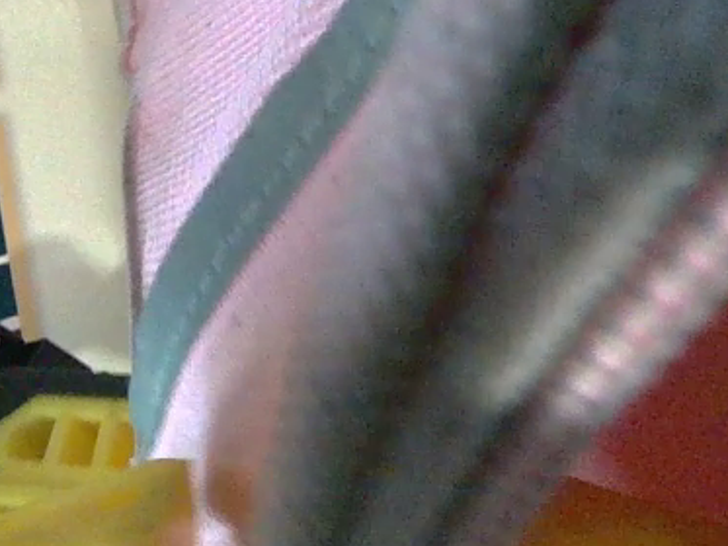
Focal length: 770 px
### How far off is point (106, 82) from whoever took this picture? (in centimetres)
65.8 centimetres

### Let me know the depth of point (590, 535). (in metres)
0.075 metres

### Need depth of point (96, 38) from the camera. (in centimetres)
65.0 centimetres

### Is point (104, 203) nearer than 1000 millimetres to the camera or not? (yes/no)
Yes

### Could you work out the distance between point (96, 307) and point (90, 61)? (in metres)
0.217 metres

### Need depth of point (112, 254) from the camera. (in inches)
26.4 inches

